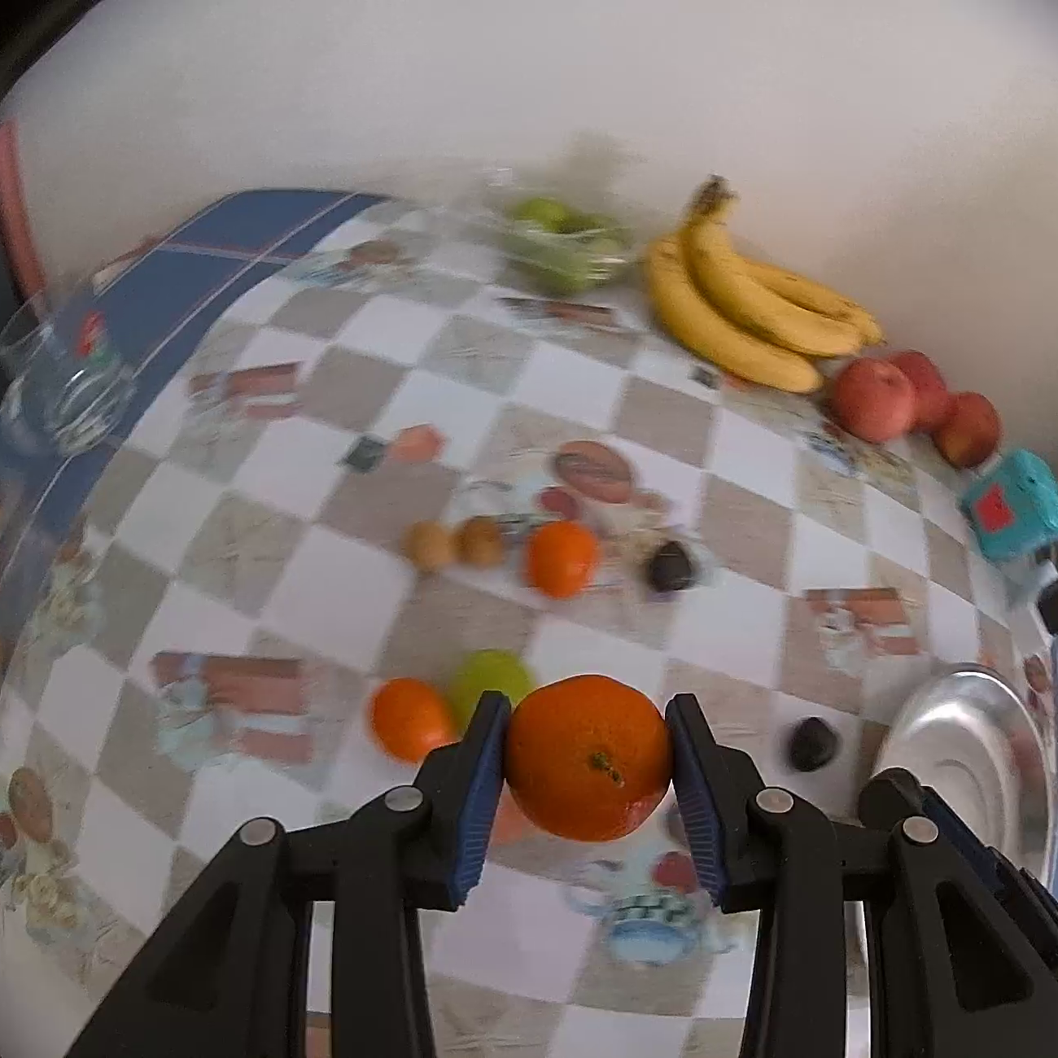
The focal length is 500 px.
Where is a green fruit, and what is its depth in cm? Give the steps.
Position in the image: (490, 670)
Edges: (447, 700), (524, 665)
Span in pixels = √((524 − 447)² + (700 − 665)²) = 85 px
Actual span ≈ 3.5 cm
Depth = focal length × actual span ÷ span in pixels = 500 × 3.5 ÷ 85 = 20.6 cm
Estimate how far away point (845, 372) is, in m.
0.348
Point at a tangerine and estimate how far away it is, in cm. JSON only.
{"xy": [589, 758], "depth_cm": 9.8}
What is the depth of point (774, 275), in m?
0.337
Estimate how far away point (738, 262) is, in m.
0.318
